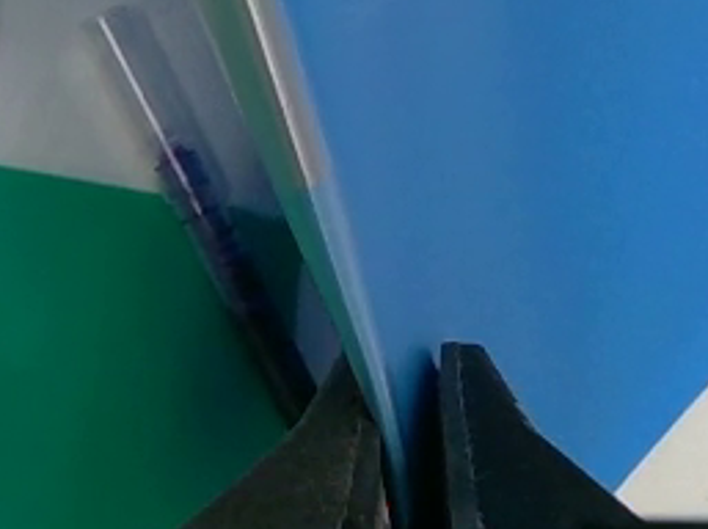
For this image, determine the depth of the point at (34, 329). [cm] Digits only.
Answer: 20.9
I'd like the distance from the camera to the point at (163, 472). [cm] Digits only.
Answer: 21.7
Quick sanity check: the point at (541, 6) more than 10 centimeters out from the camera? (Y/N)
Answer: Y
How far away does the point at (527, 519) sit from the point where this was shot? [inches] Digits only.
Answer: 3.4
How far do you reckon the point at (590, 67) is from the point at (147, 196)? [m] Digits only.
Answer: 0.103
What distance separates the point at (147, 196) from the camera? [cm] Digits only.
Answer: 22.0
